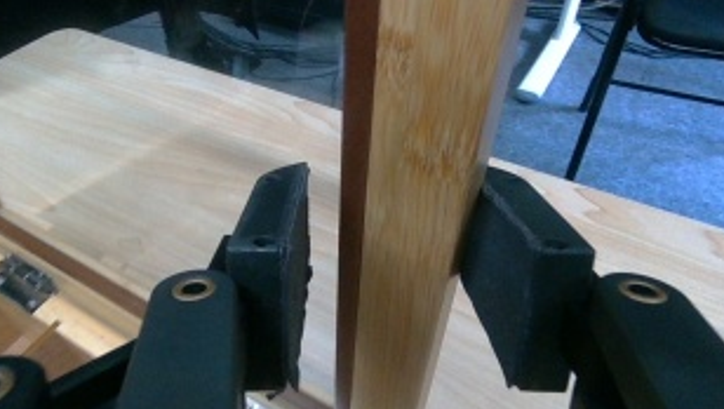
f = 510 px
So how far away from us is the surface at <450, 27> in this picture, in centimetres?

7.0 cm or so.

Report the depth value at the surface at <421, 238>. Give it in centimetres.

It's about 9.1 cm away.

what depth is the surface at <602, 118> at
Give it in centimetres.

Estimated at 139.2 cm.

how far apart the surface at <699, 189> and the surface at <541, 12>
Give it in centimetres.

It comes to 87.6 cm.

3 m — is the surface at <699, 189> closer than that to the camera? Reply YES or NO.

YES.

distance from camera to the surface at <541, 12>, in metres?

Its depth is about 1.790 m.

